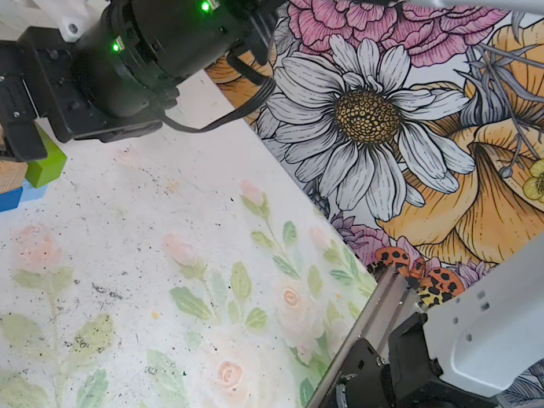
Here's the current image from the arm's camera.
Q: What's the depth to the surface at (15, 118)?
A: 20.6 centimeters.
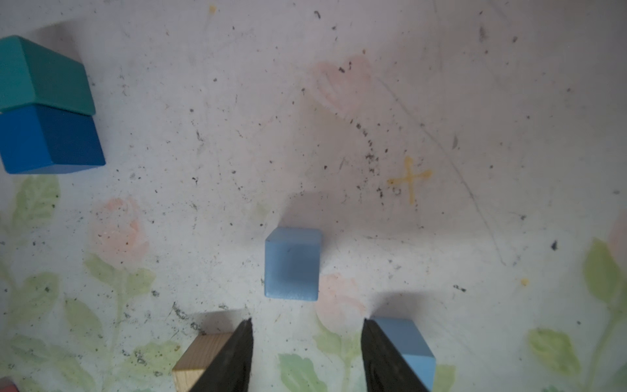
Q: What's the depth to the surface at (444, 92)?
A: 12.6 centimeters.
